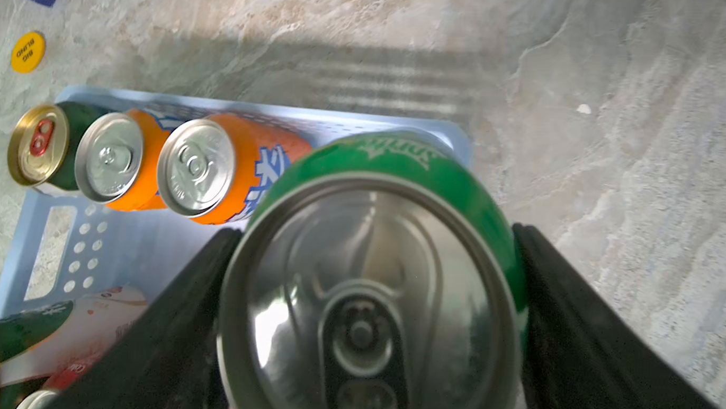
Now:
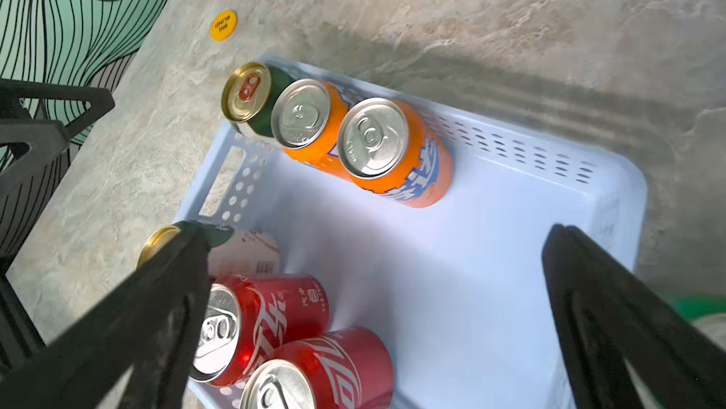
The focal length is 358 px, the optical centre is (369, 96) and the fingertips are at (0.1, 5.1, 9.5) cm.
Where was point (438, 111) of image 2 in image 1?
[273, 113]
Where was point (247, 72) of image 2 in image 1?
[36, 120]
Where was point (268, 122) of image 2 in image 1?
[72, 177]
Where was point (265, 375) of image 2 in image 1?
out of view
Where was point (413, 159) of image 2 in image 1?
[249, 178]
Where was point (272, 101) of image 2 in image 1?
[73, 149]
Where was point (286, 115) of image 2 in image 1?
[93, 163]
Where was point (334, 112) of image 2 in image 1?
[150, 147]
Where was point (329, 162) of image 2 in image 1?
[160, 204]
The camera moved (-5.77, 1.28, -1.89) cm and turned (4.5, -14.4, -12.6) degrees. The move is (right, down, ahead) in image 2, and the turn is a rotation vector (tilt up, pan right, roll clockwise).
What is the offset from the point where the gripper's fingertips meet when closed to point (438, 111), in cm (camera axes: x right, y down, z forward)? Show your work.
Match in image 1: (273, 113)
Lens distortion: small
Corrected for the turn = (273, 113) rotated by (-4.5, 14.4, 12.6) degrees = (360, 129)
Parallax in x = 360 − 438 = -78 px
Pixels from centre = 360 − 369 = -9 px
Depth = (focal length × move right − pixels from centre × move ahead) ÷ parallax = (358 × (-5.77) − (-9) × (-1.89)) ÷ (-78) = (-2065.66 − 17.01) ÷ (-78) = -2082.67 ÷ (-78) = 26.7 cm
Right of the camera = (x − centre x) × depth ÷ focal length = (438 − 369) × 26.7 ÷ 358 = 5.1 cm
Down from the camera = (y − centre y) × depth ÷ focal length = (111 − 96) × 26.7 ÷ 358 = 1.1 cm
From the fingertips = (right, down, depth) − fingertips = (5.1, 1.1, 26.7) − (0.1, 5.1, 9.5) = (5.0, -4.0, 17.2) cm
Would the fingertips close on that exact spot? no
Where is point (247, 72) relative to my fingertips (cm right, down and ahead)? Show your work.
Match in image 1: (36, 120)
Lens distortion: small
Corrected for the turn = (36, 120) rotated by (-4.5, 14.4, 12.6) degrees = (173, 89)
Parallax in x = 173 − 247 = -74 px
Pixels from centre = 173 − 369 = -196 px
Depth = (focal length × move right − pixels from centre × move ahead) ÷ parallax = (358 × (-5.77) − (-196) × (-1.89)) ÷ (-74) = (-2065.66 − 370.44) ÷ (-74) = -2436.1 ÷ (-74) = 32.9 cm
Right of the camera ≈ -11.3 cm
Down from the camera ≈ -2.0 cm
From the fingertips = (right, down, depth) − fingertips = (-11.3, -2.0, 32.9) − (0.1, 5.1, 9.5) = (-11.4, -7.1, 23.4) cm
Would the fingertips close on that exact spot? no
